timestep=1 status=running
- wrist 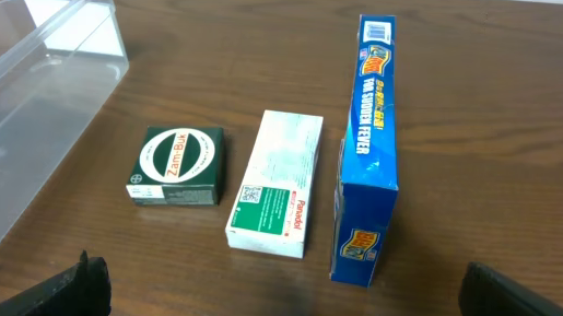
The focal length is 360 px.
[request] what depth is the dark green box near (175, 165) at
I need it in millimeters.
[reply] 261 mm
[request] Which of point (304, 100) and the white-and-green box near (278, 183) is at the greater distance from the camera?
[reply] point (304, 100)
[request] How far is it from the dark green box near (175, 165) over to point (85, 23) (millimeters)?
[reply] 156 mm
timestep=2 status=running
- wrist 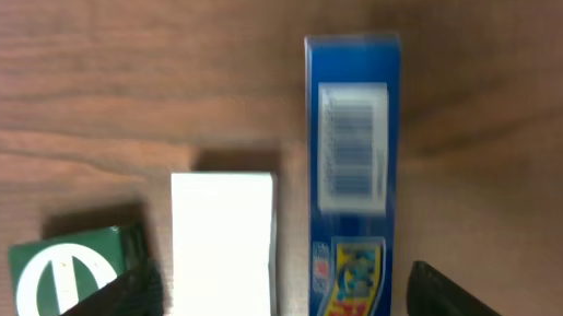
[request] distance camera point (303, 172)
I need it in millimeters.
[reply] 201 mm
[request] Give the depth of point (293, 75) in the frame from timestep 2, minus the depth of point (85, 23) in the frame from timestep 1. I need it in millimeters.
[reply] -100 mm
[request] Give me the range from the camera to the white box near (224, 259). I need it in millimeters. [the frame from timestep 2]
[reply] 175 mm
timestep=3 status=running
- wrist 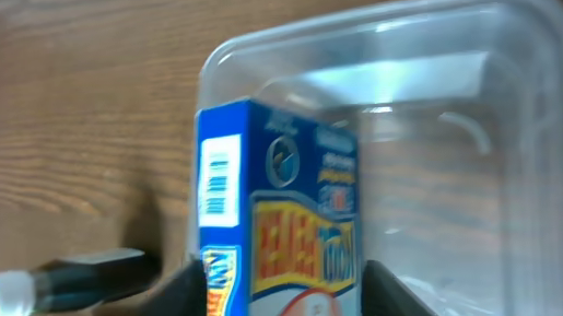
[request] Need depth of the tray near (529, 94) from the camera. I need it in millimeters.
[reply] 182 mm
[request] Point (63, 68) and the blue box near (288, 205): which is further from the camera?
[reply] point (63, 68)
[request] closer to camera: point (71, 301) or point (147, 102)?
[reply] point (71, 301)
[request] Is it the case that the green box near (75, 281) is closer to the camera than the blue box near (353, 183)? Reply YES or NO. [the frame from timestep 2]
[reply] NO
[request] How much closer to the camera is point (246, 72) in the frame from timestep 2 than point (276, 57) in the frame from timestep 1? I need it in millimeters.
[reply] 206 mm
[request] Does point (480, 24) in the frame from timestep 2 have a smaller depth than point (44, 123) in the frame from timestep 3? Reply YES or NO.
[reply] YES
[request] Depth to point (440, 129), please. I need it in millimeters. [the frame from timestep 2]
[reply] 196 mm
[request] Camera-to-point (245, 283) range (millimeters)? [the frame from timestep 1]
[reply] 228 mm
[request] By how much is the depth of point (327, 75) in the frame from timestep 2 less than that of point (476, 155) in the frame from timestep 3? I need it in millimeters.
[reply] 90 mm
